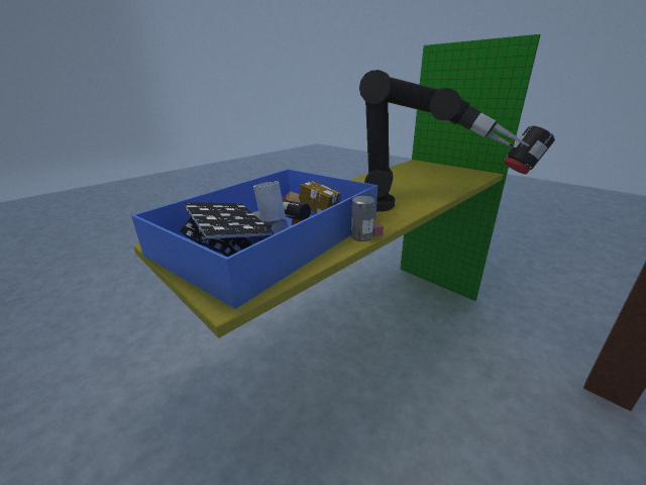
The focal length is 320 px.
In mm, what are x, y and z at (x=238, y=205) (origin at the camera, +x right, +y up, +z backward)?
(-250, 109, -949)

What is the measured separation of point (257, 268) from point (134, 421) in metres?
1.064

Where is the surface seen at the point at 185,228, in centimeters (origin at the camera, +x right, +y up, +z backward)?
(-38.0, 3.8, -88.2)

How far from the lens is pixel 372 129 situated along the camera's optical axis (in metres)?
1.064

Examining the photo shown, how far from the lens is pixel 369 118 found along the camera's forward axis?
3.462 feet

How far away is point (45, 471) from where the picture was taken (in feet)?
3.656

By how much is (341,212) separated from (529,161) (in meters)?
0.599

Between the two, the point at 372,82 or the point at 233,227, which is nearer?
the point at 233,227

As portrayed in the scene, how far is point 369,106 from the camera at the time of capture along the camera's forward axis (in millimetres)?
1039

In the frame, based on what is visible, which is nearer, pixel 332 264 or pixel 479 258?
pixel 332 264

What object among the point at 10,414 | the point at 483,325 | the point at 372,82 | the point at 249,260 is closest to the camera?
the point at 249,260

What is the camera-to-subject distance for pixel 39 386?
1431mm

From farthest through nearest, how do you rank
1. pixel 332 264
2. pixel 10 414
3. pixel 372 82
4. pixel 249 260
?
pixel 10 414 > pixel 372 82 > pixel 332 264 > pixel 249 260

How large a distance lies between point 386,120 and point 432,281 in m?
1.331

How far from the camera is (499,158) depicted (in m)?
1.574

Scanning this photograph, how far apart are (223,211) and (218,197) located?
18.2 cm

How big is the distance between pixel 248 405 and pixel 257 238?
2.568 ft

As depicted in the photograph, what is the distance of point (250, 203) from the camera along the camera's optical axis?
3.767ft

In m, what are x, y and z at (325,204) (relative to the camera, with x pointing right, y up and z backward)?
(0.008, 0.120, -1.014)

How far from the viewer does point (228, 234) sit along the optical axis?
0.739m

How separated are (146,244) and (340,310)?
123.2 centimetres

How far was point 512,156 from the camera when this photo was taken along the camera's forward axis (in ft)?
3.257
